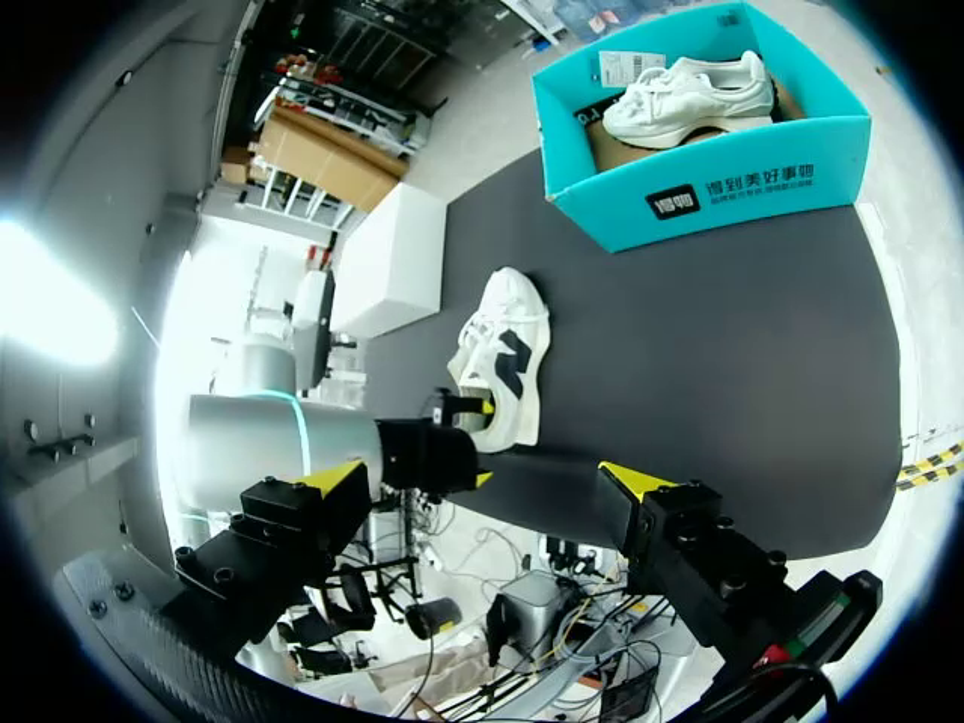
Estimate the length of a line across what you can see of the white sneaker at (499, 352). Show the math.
Physical span: about 27.6 cm
Opposite edges: (486, 453), (510, 269)
Span in the image = sqrt((510 - 486)^2 + (453 - 269)^2) = 186 px
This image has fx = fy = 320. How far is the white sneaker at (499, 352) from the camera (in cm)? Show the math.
Distance from the camera = focal length * physical span / span in the image = 320 * 27.6 / 186 = 47.5 cm
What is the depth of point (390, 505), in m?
1.889
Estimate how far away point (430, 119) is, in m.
2.905
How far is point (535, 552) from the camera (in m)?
1.120
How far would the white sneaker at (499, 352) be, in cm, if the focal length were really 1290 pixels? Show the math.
Distance from the camera = focal length * physical span / span in the image = 1290 * 27.6 / 186 = 191.4 cm
